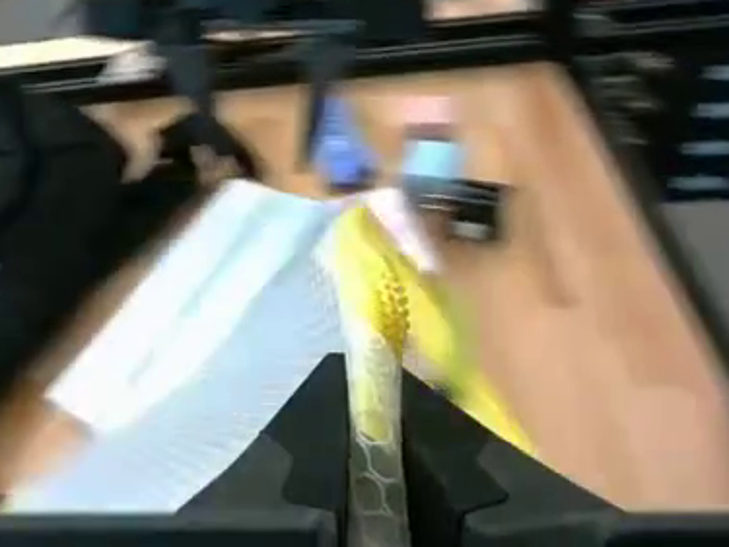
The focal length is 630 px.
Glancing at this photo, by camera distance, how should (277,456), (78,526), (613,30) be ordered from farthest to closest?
1. (613,30)
2. (277,456)
3. (78,526)

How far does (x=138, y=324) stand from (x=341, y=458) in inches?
13.53

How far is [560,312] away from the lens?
393mm

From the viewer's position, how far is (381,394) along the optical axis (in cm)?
8.8

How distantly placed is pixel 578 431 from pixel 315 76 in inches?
9.10

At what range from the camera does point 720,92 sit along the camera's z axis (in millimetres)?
638

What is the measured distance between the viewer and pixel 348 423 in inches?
3.11

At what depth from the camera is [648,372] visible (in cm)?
35.8

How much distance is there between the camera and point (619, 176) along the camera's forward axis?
19.10 inches

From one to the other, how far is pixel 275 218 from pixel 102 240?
0.12 m

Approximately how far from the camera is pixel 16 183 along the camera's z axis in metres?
0.41

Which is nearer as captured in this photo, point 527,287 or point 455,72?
point 527,287

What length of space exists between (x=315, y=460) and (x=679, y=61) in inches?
26.17

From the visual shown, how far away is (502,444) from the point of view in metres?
0.07

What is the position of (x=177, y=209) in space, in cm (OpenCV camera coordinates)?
(-14.8, -5.0, 48.4)

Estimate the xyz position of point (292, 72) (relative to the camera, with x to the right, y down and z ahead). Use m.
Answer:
(-0.072, -0.197, 0.615)

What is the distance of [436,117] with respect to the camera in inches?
20.08

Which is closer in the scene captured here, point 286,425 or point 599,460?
point 286,425

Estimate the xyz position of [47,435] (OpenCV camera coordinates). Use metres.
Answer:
(-0.183, 0.093, 0.346)

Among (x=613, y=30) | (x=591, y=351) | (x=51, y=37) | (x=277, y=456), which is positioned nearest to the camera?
(x=277, y=456)

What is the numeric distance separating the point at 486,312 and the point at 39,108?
35.7 cm

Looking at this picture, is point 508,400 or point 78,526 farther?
point 508,400

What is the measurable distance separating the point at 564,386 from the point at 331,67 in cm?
21.4
